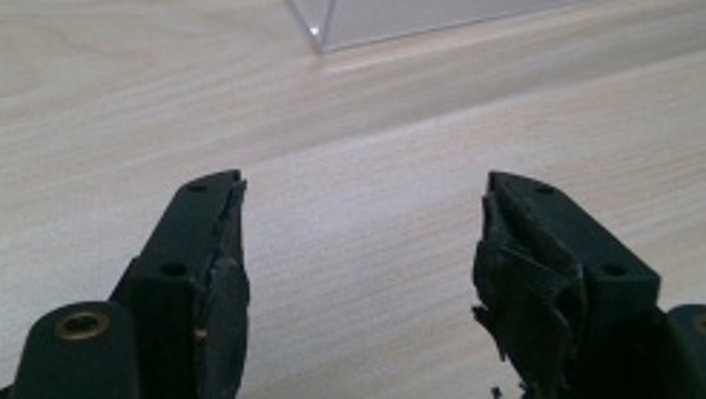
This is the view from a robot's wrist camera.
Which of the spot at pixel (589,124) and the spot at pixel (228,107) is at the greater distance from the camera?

spot at pixel (589,124)

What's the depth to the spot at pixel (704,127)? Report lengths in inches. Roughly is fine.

8

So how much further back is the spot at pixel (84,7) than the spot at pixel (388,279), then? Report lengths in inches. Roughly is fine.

1

